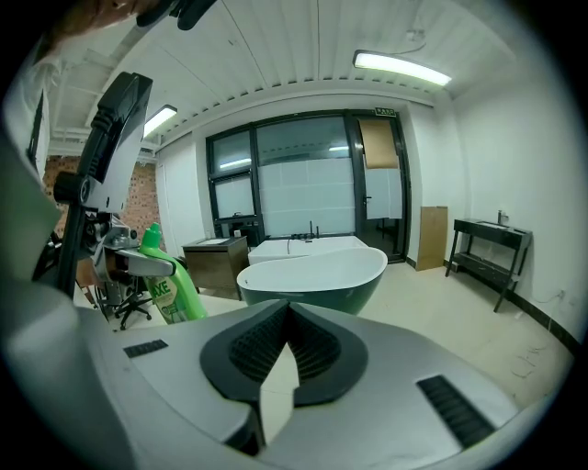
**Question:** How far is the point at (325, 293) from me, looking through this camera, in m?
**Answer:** About 0.77 m

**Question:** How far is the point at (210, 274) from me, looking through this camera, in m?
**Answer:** About 1.53 m

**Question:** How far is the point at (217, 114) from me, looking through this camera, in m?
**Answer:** About 1.59 m

